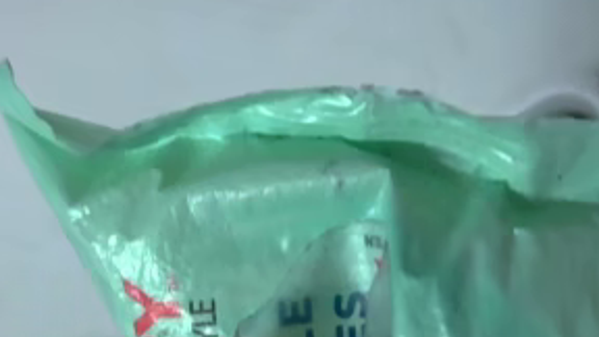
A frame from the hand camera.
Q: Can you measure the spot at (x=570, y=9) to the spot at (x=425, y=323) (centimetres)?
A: 23.6 centimetres
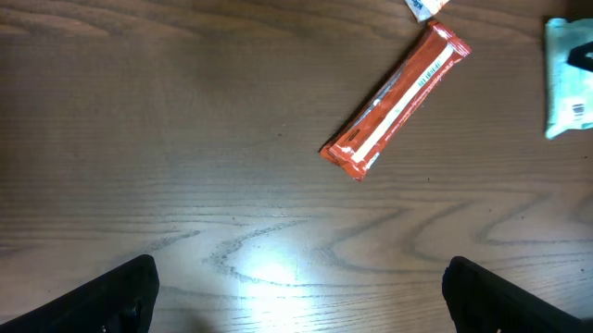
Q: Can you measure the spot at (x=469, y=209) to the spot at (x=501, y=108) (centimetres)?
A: 12.4 centimetres
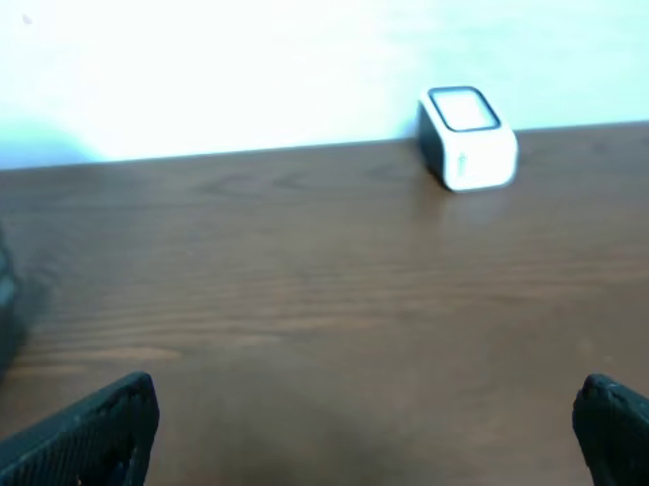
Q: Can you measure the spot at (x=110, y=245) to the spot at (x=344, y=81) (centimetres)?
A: 35.0 centimetres
